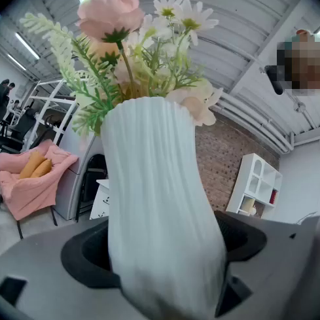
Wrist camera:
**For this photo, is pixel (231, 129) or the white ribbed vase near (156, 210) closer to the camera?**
white ribbed vase near (156, 210)

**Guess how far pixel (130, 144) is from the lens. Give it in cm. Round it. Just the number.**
6

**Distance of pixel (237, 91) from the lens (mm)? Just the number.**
1131

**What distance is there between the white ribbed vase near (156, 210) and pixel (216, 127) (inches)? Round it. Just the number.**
75

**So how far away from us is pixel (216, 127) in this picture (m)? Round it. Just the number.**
1.55

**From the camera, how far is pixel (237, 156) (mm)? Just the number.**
1461

